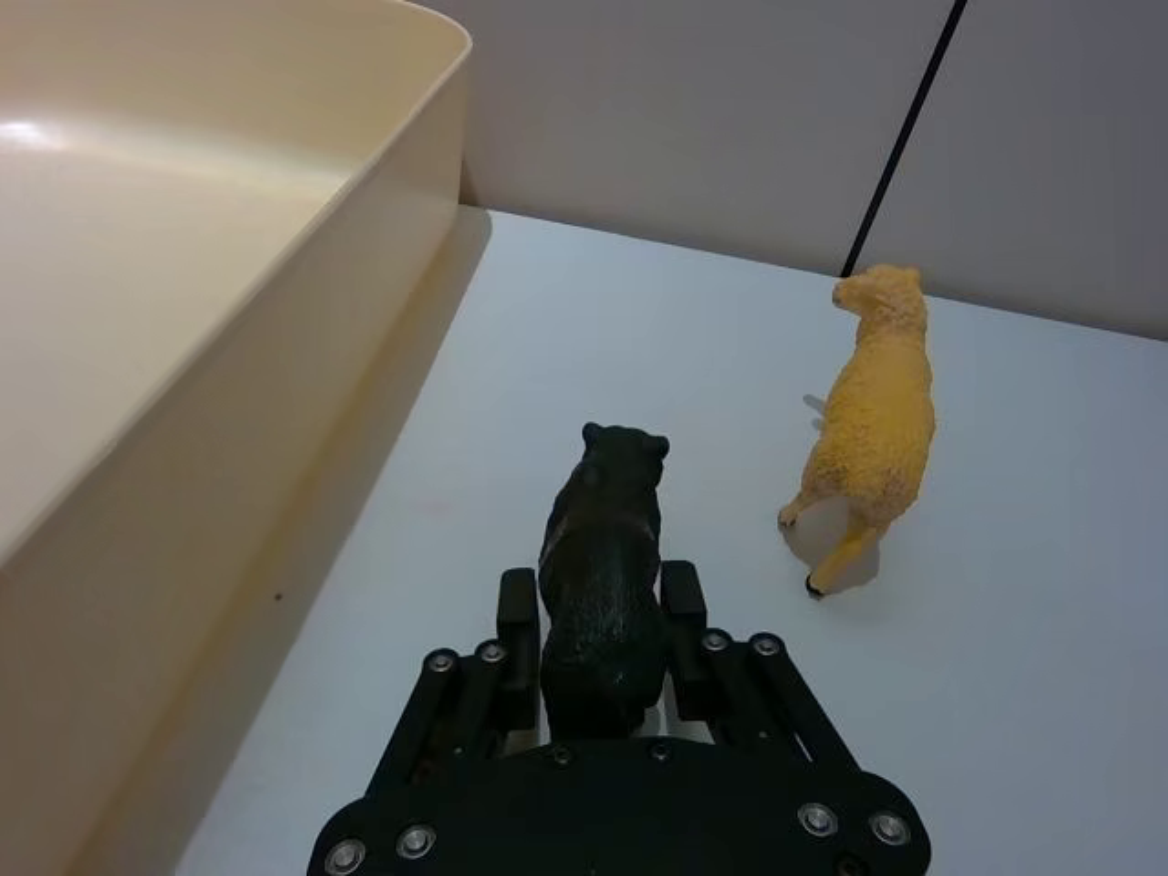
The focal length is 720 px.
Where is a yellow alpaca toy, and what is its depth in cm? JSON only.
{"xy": [869, 455], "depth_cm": 18.6}
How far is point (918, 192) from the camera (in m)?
0.332
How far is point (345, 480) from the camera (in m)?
0.220
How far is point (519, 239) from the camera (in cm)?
32.8
